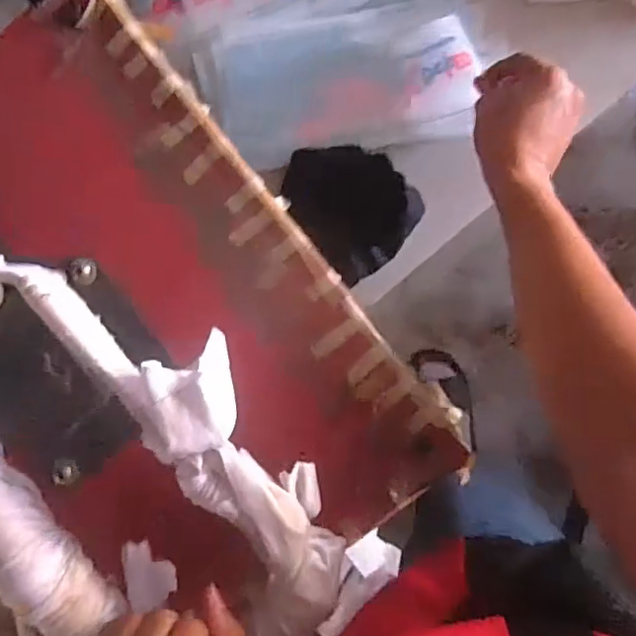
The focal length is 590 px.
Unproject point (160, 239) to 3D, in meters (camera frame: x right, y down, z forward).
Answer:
(-0.121, -0.060, 0.445)

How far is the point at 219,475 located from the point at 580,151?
120.5 centimetres

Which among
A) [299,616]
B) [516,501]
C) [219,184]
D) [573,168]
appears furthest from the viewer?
[573,168]

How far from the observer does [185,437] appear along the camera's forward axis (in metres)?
0.323

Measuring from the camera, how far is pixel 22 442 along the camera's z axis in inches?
17.19

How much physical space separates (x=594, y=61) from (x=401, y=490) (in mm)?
450

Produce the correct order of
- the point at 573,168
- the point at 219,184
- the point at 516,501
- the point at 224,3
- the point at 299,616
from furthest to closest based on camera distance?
1. the point at 573,168
2. the point at 516,501
3. the point at 224,3
4. the point at 219,184
5. the point at 299,616

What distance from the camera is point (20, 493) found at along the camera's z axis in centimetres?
34.8

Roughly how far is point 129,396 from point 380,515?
219mm

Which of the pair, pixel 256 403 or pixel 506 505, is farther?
pixel 506 505

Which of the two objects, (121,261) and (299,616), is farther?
(121,261)

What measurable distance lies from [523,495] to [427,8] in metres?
0.493

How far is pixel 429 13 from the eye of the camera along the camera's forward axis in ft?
1.815

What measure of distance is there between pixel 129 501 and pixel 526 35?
55.2cm

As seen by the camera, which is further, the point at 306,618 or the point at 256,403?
the point at 256,403

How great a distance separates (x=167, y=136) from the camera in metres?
0.432

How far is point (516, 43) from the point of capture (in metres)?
0.585

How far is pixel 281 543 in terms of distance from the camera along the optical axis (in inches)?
13.50

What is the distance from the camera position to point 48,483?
0.447m

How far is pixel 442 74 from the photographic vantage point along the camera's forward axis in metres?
0.562

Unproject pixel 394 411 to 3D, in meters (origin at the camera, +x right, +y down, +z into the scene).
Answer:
(0.056, 0.069, 0.444)

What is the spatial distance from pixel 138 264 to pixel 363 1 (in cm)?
33.9

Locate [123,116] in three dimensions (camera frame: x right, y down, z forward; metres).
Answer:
(-0.146, -0.151, 0.432)
